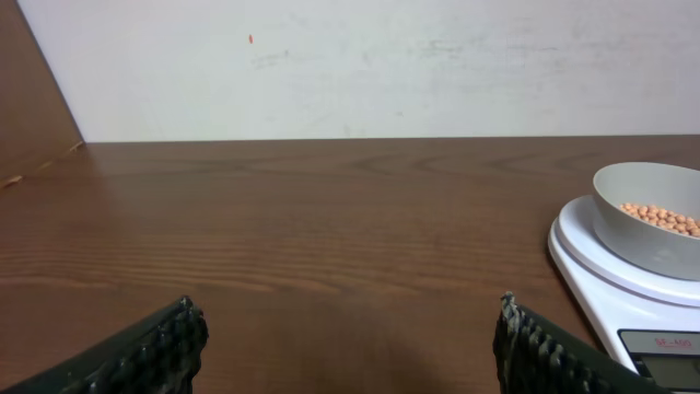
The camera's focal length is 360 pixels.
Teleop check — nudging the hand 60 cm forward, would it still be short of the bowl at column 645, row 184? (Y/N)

N

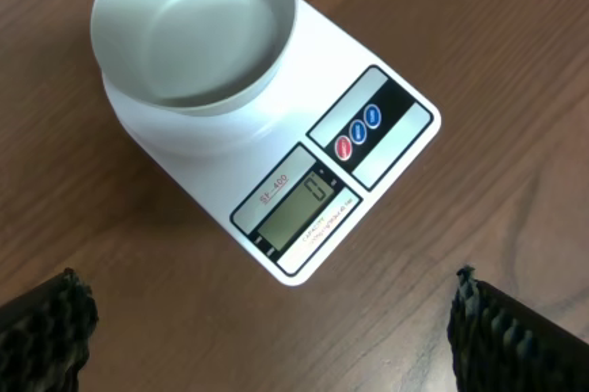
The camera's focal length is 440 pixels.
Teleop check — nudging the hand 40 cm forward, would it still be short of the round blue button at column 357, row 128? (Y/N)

N

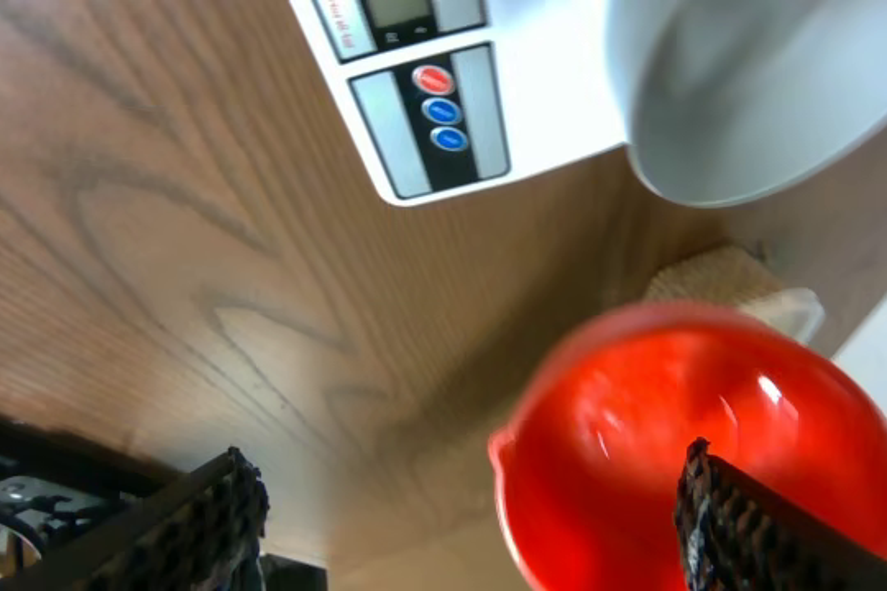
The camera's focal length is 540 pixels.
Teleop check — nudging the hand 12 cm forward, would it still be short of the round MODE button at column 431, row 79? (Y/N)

Y

